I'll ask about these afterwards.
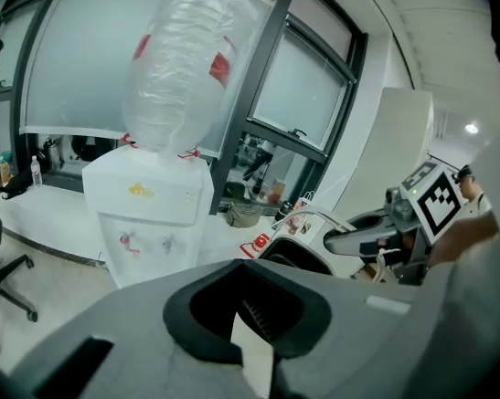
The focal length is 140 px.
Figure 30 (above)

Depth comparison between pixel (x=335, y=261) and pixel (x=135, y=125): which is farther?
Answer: pixel (x=335, y=261)
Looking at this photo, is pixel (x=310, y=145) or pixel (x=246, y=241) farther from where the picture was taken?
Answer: pixel (x=310, y=145)
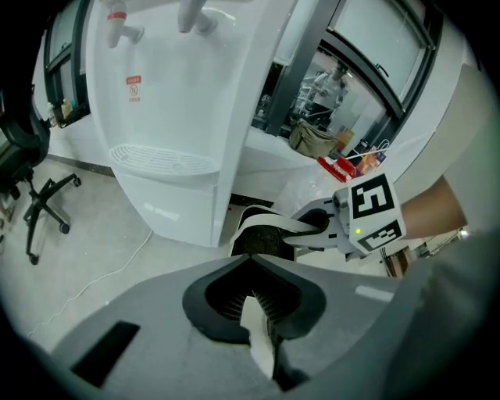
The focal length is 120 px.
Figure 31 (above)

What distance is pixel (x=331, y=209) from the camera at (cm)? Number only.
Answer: 17.8
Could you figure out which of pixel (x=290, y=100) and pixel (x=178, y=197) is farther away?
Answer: pixel (x=290, y=100)
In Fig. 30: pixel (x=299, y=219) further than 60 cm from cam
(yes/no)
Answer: Yes.
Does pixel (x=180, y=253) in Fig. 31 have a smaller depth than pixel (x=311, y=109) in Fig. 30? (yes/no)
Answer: Yes.
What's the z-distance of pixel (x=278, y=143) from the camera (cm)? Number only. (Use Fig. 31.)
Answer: 59.9
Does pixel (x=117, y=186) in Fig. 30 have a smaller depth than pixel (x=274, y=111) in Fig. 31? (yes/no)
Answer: Yes.
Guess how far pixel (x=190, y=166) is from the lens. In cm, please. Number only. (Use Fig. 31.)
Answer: 18.1
